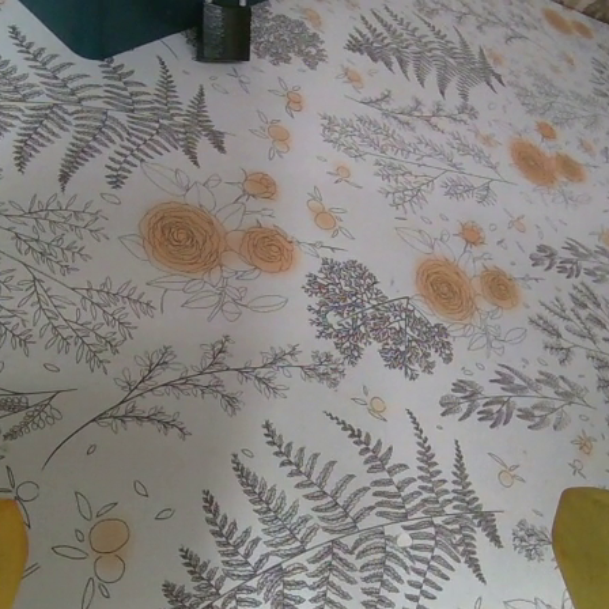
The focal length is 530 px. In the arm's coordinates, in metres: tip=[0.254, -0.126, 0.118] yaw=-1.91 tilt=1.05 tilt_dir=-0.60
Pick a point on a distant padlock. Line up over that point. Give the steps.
Distant padlock: at (226, 27)
Where the gripper would land: (164, 579)
Offset right in the image ~ 0.000 m
Offset up in the image ~ 0.274 m
Image right, in the arm's axes = (cos(yaw), sin(yaw)) = (cos(-1.91), sin(-1.91)) = (-0.333, -0.943)
Image up, in the arm's axes = (-sin(yaw), cos(yaw)) = (0.943, -0.333)
Move = offset right * image right + offset up * image up = 0.000 * (-0.333, -0.943) + 0.274 * (0.943, -0.333) = (0.258, -0.091) m
Target = tip + move = (0.254, -0.126) + (0.258, -0.091) = (0.512, -0.217) m
Distance to move = sqrt(0.258**2 + (-0.091)**2) = 0.274 m
Lined up to begin with (within 0.02 m)? 0.274 >= 0.02, so no
